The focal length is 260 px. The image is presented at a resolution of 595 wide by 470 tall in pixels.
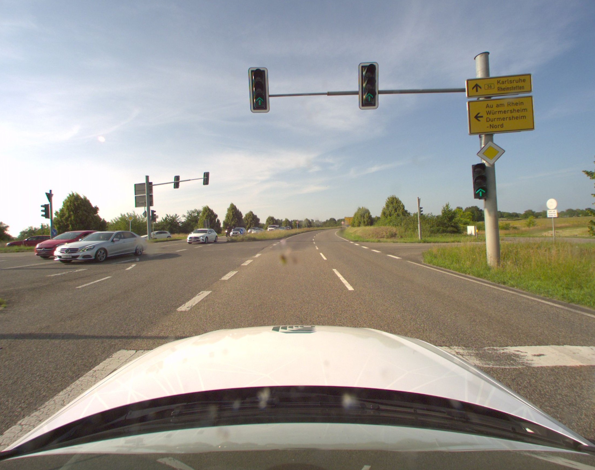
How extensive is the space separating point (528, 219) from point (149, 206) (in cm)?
6680

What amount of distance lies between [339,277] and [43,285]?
8.29 metres

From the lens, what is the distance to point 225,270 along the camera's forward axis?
9.42 meters

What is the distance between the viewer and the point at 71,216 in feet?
118

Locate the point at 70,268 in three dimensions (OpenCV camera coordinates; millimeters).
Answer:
(-9043, 1304, 10252)

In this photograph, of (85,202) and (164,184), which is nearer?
(164,184)

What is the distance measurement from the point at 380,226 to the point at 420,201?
9.64m

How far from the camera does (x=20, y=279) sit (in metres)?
7.93

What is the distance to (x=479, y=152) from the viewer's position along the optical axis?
875 cm

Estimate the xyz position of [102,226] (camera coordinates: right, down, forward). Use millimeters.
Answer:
(-30371, -1402, 40081)

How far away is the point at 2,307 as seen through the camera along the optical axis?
5111 mm

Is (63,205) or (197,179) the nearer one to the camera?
(197,179)

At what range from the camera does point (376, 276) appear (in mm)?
8176

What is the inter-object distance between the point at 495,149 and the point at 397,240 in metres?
18.7

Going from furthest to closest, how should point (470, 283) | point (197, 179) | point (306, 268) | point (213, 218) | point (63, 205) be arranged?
point (213, 218)
point (63, 205)
point (197, 179)
point (306, 268)
point (470, 283)

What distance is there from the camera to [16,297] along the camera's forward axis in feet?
19.3

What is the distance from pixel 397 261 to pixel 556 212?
36.3 ft

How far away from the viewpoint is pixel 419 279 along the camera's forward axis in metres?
7.65

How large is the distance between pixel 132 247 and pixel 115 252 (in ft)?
4.28

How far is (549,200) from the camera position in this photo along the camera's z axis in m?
15.7

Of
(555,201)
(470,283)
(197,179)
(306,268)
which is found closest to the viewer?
(470,283)

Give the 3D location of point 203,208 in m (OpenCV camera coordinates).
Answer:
(-24.58, -6.75, 67.88)

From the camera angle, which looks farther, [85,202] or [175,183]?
[85,202]
